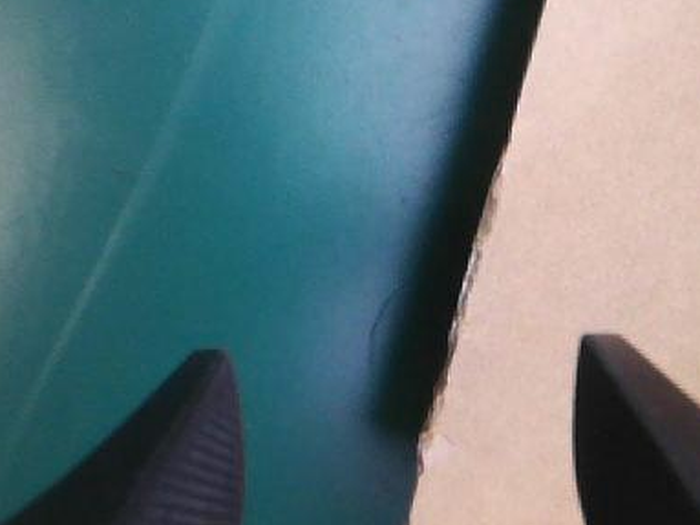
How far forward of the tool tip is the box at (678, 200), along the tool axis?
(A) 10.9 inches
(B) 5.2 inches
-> B
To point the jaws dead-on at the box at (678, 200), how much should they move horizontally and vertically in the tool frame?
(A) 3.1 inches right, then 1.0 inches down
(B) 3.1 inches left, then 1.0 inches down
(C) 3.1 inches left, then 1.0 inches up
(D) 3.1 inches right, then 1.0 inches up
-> A
